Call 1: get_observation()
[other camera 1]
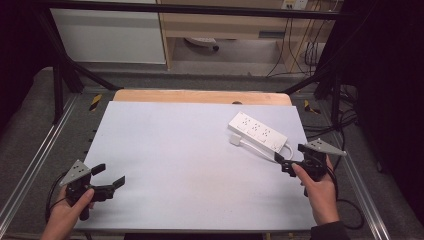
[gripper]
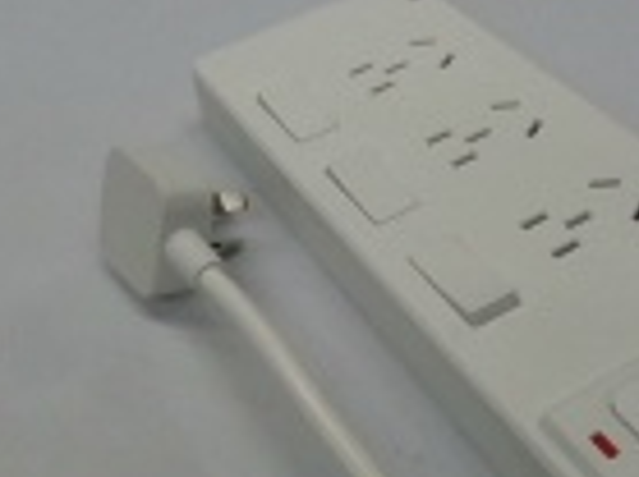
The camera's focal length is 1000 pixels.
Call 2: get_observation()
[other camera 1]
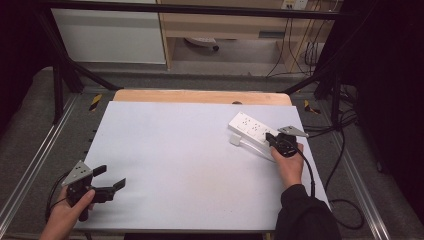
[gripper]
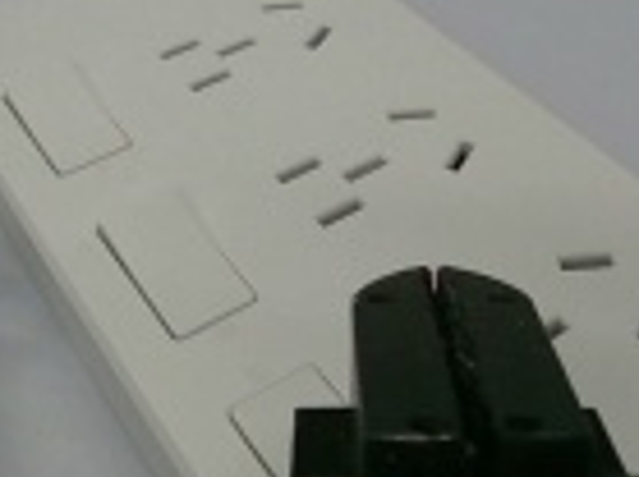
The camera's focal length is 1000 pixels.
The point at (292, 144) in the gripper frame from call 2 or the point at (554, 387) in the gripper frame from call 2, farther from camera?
the point at (292, 144) in the gripper frame from call 2
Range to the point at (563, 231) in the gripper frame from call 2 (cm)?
15.3 cm
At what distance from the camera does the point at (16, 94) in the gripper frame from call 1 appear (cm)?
37.9 cm
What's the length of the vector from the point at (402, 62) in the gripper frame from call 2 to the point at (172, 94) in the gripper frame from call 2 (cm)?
4.3 cm
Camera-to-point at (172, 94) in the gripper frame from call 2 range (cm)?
18.4 cm
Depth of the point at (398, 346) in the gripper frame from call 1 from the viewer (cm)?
25.6 cm
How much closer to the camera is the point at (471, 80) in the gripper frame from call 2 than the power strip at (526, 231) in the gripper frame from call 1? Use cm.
7.2 cm
